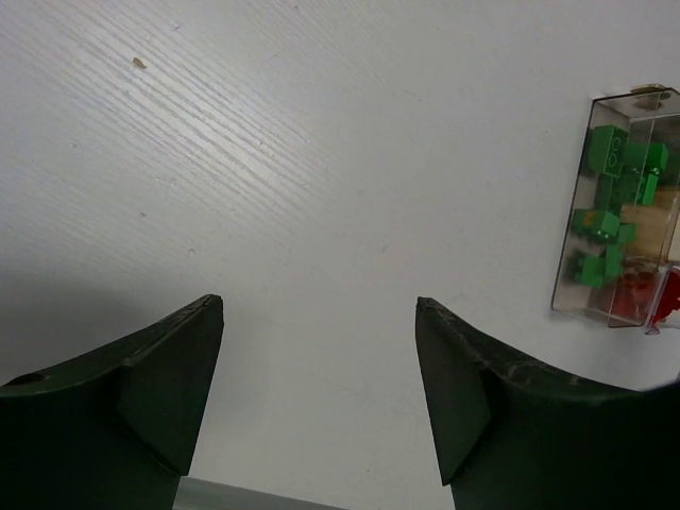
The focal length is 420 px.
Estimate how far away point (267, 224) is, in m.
0.270
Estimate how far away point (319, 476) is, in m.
0.329
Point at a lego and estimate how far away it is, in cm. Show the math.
Location: (608, 140)
Opposite edges: (601, 173), (610, 125)
Apparent size = √((610 - 601)² + (173 - 125)²) = 49 px
True size ≈ 4.8 cm
Depth = focal length · true size / apparent size = 420 · 4.8 / 49 = 41.1 cm
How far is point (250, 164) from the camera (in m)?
0.257
